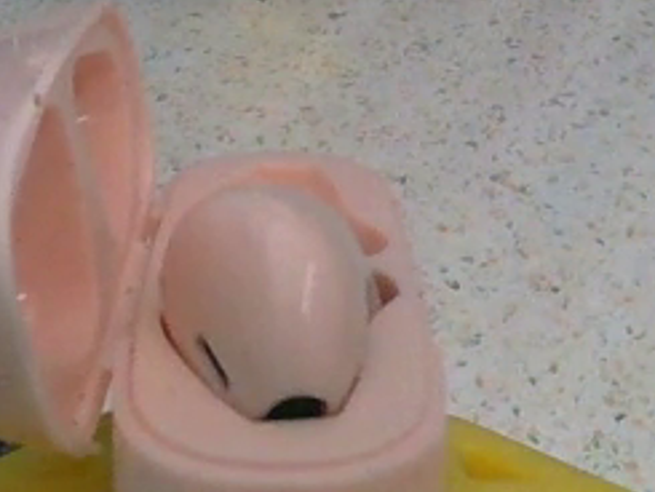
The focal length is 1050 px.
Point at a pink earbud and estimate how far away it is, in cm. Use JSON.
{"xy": [271, 300], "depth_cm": 5.7}
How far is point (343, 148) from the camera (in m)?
0.336
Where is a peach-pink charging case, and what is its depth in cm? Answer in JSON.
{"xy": [4, 220], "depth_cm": 5.3}
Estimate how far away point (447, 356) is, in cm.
27.4
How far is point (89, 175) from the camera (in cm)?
7.0
